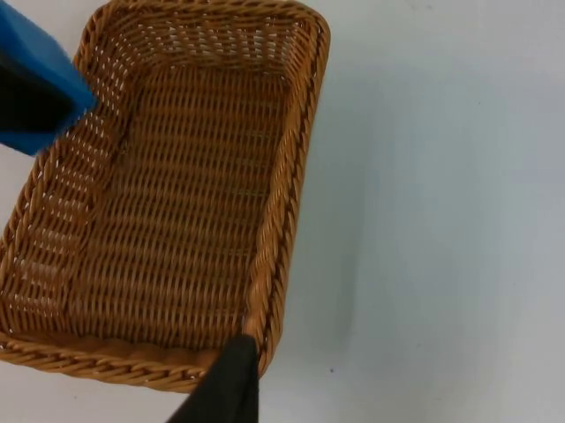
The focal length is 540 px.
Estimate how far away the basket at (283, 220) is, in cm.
37.8
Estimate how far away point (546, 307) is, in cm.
38.7
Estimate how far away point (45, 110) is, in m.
0.246
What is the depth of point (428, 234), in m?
0.412
